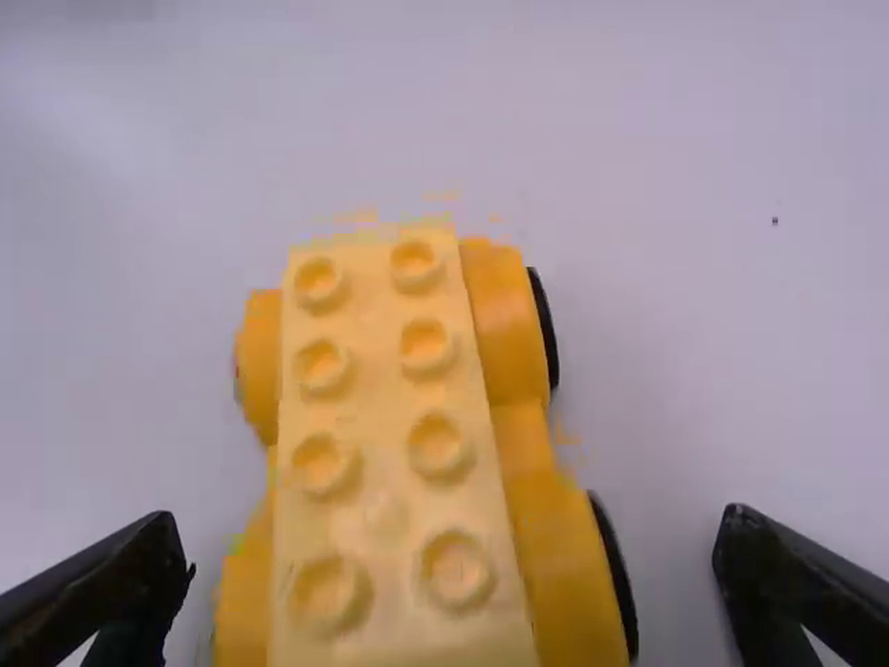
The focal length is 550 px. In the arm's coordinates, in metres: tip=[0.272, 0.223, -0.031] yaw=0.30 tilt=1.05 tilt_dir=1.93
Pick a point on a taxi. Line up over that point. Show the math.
Taxi: at (396, 457)
Where the gripper would land: (450, 539)
Error right in the image ≈ -0.004 m
Error up in the image ≈ 0.004 m
Image right, in the arm's axes = (cos(yaw), sin(yaw)) = (cos(0.30), sin(0.30)) = (0.955, 0.296)
Image up, in the arm's axes = (-sin(yaw), cos(yaw)) = (-0.296, 0.955)
Move = error right * image right + error up * image up = -0.004 * (0.955, 0.296) + 0.004 * (-0.296, 0.955) = (-0.005, 0.003) m
Goal = tip + move = (0.272, 0.223) + (-0.005, 0.003) = (0.267, 0.226) m
Length of the move = sqrt((-0.005)^2 + 0.003^2) = 0.006 m
Already lined up (within 0.02 m)? 0.006 < 0.02, so yes
